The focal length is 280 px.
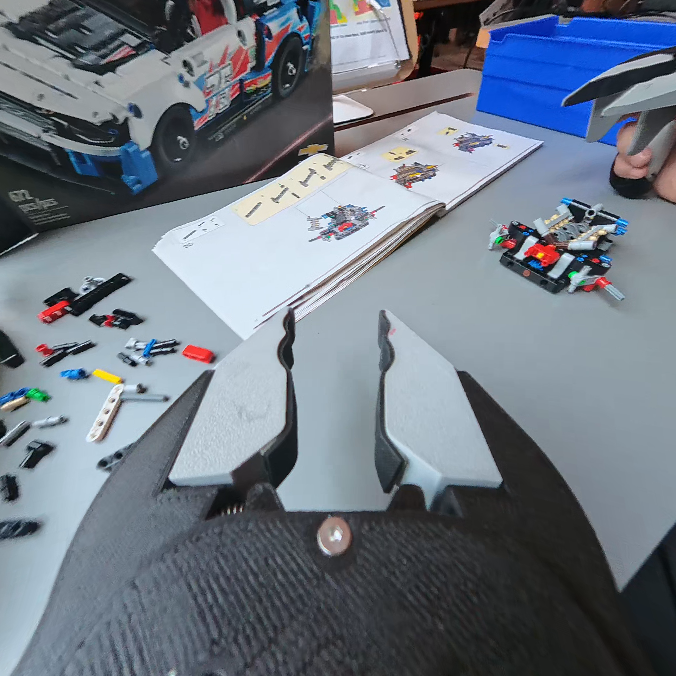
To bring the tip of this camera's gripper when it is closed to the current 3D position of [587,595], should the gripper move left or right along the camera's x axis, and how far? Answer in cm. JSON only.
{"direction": "right", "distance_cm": 4.1}

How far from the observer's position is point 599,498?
15.4cm

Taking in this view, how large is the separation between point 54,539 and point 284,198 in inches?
13.76

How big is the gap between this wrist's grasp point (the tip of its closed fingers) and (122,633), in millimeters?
129

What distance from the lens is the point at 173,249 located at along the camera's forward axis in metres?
0.300

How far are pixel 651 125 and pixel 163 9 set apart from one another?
44.8 cm

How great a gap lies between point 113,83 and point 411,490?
420 millimetres

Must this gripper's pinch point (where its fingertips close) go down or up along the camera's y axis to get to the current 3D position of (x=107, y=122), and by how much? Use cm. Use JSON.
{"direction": "up", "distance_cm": 20.5}

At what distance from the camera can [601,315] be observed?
9.04 inches

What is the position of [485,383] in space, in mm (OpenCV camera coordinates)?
(103, 31, 197)

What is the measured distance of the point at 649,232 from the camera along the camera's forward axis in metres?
0.292

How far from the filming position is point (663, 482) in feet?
0.516

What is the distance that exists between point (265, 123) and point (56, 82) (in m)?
0.193

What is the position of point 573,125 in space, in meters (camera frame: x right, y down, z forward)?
(0.363, -0.327, 0.437)

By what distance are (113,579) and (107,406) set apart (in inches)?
7.30

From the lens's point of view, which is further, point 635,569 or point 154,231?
point 154,231

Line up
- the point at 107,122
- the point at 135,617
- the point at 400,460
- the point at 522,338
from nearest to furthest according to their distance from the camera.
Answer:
the point at 135,617, the point at 400,460, the point at 522,338, the point at 107,122

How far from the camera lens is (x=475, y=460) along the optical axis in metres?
0.066

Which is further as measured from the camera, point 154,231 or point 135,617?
point 154,231

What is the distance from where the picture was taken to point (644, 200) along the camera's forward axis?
327 millimetres

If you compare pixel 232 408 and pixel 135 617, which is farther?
pixel 232 408

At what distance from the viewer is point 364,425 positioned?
0.183 m

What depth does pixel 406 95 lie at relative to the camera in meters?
0.606

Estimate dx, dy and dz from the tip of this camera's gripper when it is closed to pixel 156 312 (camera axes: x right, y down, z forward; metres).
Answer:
(-0.158, -0.008, 0.095)

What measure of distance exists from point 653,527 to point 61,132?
21.50 inches

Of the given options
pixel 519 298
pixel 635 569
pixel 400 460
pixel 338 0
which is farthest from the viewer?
pixel 338 0

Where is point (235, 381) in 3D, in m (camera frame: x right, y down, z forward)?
(-0.032, 0.014, 0.088)
